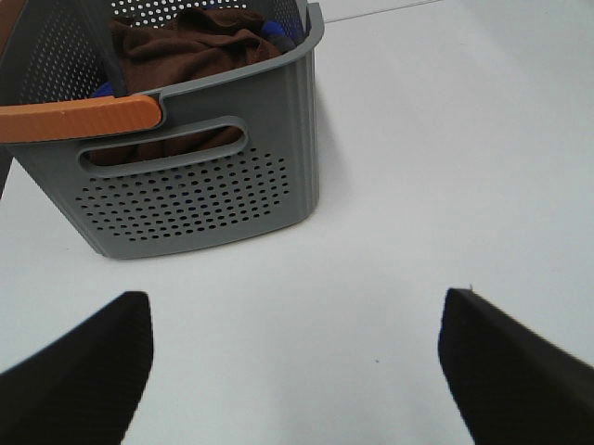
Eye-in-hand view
How far must the end effector travel sideways and vertically to aim directly at the orange handle at (79,120)?
Options: right: 13.6 cm, up: 1.7 cm | left: 13.6 cm, up: 1.7 cm
left: 13.6 cm, up: 1.7 cm
How far must the end effector travel sideways and vertically to aim directly at the dark brown towel at (190,51)?
Options: left: 9.8 cm, up: 5.1 cm | right: 9.8 cm, up: 5.1 cm | right: 9.8 cm, down: 5.1 cm | left: 9.8 cm, down: 5.1 cm
left: 9.8 cm, up: 5.1 cm
How much lateral travel brings the tool tip in line with the grey perforated basket at (194,199)?
Options: left: 8.1 cm | right: 8.1 cm
left: 8.1 cm
